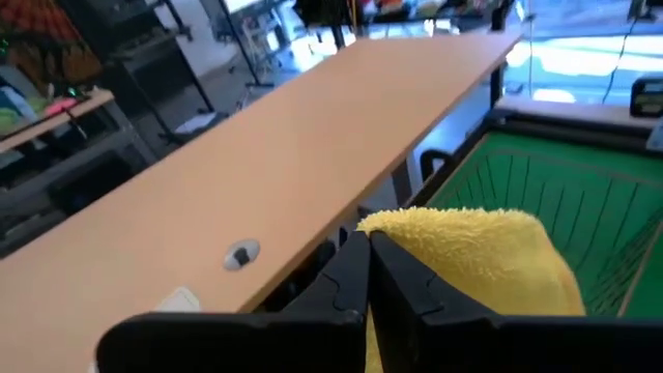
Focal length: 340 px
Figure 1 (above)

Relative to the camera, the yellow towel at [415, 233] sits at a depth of 12.4 centimetres.
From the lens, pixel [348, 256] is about 8.5 centimetres away.
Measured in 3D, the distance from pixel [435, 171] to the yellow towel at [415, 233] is 64.7 centimetres.
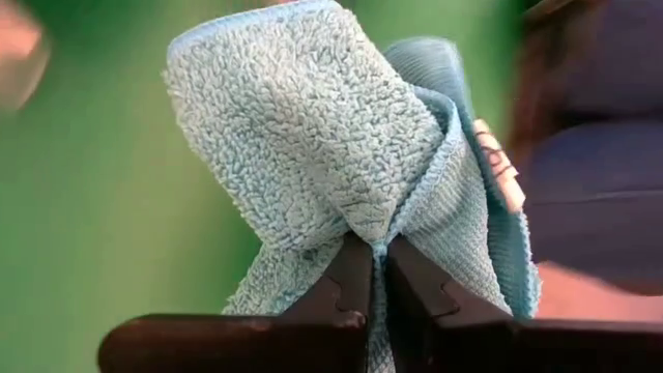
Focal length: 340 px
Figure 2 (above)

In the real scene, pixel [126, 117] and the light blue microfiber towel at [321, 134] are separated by 12.9 centimetres, point to point.
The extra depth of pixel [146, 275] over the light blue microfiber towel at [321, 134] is 7.7 centimetres.
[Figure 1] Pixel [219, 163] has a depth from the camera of 103.9 centimetres.
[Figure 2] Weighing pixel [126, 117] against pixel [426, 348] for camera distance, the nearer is pixel [426, 348].
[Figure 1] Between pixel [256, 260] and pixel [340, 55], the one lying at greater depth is pixel [340, 55].
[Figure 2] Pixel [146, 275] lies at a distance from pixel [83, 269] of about 2.9 centimetres.
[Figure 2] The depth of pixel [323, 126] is 9.4 centimetres.
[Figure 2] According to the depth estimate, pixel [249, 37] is 9.8 centimetres from the camera.
